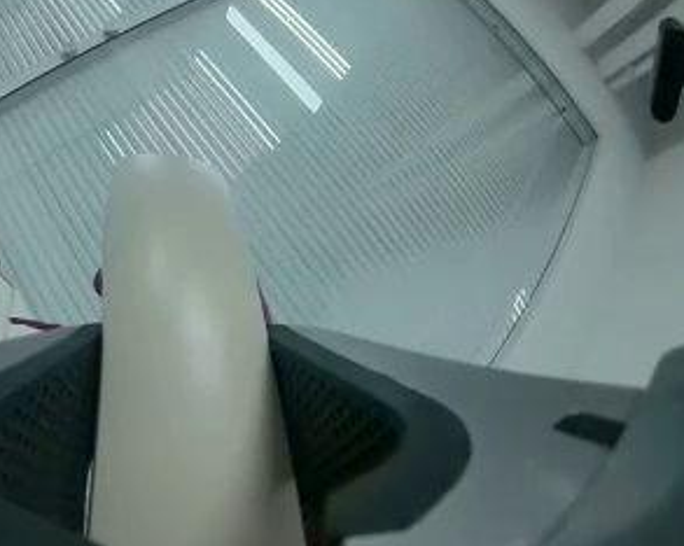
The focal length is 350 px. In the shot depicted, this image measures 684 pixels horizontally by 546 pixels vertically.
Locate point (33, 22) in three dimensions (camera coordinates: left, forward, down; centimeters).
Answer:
(64.0, 42.7, -53.1)

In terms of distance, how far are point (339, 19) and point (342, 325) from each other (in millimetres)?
761

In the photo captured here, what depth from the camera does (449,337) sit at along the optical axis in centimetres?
84.9

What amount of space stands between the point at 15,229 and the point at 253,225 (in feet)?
1.489

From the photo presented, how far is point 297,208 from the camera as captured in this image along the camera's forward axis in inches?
27.79

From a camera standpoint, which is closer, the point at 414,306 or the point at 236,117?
the point at 236,117

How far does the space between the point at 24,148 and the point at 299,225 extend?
22.69 inches

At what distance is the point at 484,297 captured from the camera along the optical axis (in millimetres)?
909

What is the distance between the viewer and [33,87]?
442mm

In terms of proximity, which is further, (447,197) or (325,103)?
(447,197)

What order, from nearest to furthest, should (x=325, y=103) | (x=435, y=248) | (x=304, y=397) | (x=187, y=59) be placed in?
(x=304, y=397), (x=187, y=59), (x=325, y=103), (x=435, y=248)

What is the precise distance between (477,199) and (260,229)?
573 mm

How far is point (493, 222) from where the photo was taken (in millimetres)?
955

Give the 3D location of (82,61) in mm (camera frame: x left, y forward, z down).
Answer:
(509, 494, -422)

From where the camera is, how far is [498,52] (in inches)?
43.85

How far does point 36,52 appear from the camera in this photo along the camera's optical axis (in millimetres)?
436

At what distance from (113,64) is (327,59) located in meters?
0.522

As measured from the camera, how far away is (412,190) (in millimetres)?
843

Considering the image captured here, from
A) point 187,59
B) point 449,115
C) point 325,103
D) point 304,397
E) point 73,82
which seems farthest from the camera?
point 449,115

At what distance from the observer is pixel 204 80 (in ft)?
2.063

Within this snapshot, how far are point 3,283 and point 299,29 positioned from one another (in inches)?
33.34

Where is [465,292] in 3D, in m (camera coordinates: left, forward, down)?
(-0.281, 0.883, 0.051)
